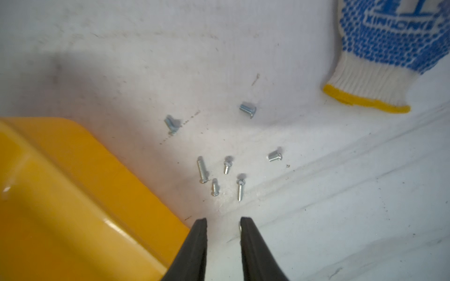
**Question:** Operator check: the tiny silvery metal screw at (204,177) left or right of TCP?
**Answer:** left

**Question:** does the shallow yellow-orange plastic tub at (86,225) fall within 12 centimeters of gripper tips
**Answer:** no

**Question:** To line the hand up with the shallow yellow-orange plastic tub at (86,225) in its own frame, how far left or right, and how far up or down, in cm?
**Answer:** 16.3 centimeters to the left, then 8.3 centimeters down

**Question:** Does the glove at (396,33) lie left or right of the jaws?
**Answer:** right

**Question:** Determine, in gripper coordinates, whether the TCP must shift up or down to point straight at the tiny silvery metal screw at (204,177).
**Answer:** down

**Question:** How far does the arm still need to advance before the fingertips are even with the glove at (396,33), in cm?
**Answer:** 9.4 centimeters

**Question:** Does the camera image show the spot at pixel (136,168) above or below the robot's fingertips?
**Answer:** above

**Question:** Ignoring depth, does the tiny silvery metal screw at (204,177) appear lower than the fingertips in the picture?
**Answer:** no

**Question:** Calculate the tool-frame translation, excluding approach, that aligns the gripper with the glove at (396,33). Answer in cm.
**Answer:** 14.5 centimeters to the right, then 10.2 centimeters up

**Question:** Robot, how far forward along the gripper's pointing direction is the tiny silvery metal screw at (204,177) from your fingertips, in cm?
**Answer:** 7.4 centimeters

